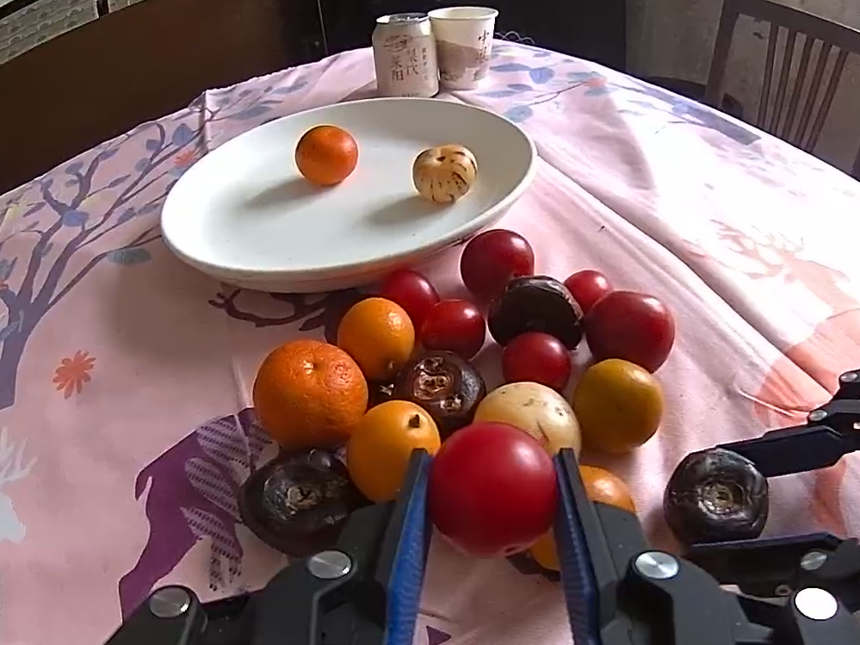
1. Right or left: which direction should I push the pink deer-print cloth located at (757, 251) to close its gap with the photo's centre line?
left
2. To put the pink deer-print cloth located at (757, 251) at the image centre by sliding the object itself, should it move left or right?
left
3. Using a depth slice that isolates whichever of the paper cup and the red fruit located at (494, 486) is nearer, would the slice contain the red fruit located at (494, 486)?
yes
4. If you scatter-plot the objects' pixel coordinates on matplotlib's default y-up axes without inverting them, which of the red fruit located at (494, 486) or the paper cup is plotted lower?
the paper cup
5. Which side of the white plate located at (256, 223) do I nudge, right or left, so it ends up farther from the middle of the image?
right
